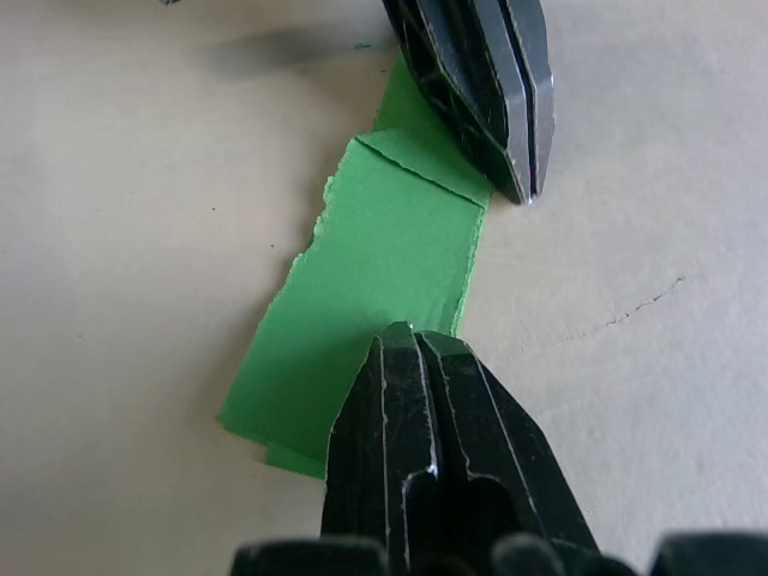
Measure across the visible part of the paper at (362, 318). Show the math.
Real size ≈ 9.4 cm
Opposite edges: (290, 470), (449, 136)
Size in pixels = sqrt((449 - 290)^2 + (470 - 136)^2) = 370 px
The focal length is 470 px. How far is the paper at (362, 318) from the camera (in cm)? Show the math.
Depth = focal length * real size / size in pixels = 470 * 9.4 / 370 = 11.9 cm
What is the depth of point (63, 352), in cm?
10.1
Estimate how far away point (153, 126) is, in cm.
12.1
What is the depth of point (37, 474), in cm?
9.1
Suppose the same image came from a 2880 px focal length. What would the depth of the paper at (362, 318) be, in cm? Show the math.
Depth = focal length * real size / size in pixels = 2880 * 9.4 / 370 = 73.2 cm
